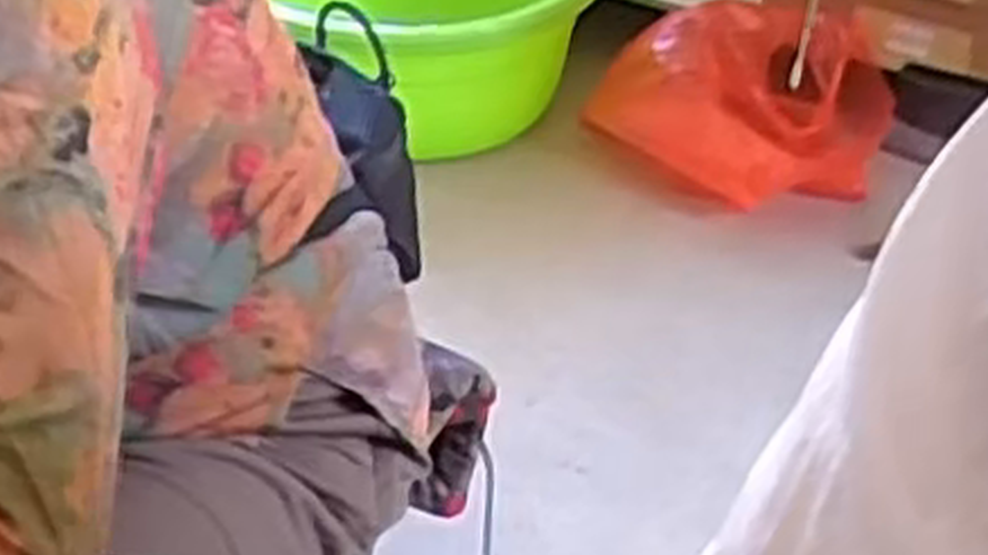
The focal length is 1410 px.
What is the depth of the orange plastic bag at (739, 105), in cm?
148.1
